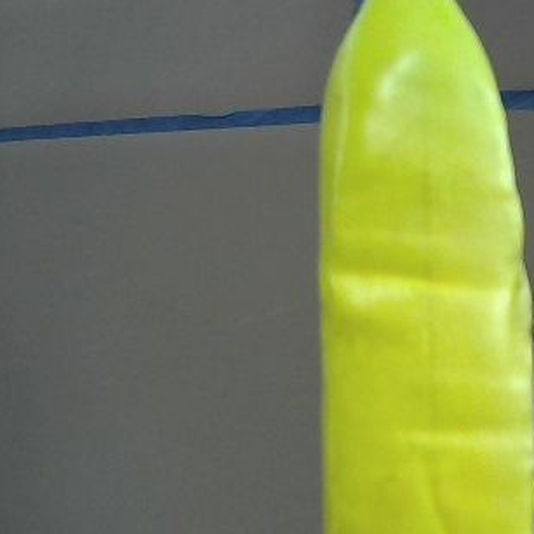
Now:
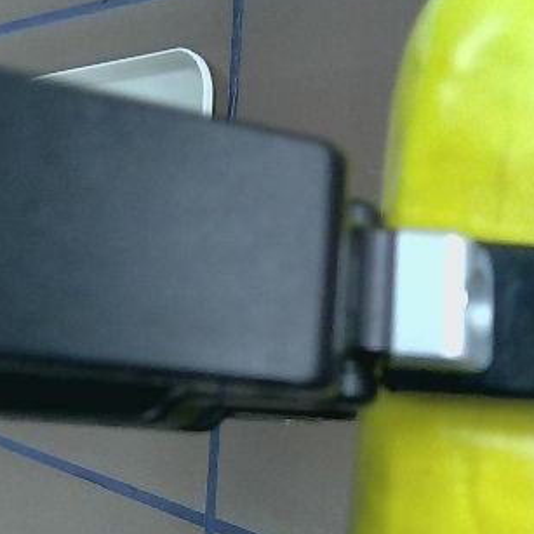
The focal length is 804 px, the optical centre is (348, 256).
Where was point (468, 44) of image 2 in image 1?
moved
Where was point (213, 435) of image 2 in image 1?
out of view
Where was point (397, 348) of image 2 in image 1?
moved
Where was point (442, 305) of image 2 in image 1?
moved
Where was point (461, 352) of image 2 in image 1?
moved
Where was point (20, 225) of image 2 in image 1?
out of view
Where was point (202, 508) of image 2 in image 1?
out of view
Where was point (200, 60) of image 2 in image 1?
out of view
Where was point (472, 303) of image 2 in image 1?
moved
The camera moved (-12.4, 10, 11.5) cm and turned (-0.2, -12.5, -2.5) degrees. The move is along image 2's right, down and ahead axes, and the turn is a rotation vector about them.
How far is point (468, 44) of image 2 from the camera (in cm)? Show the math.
Same point in image 1: it moved, so can't triangulate
Depth by eye ≈ 11.2 cm
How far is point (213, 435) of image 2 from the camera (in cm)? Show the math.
Same point in image 1: out of view, so can't triangulate
Depth by eye ≈ 57.9 cm
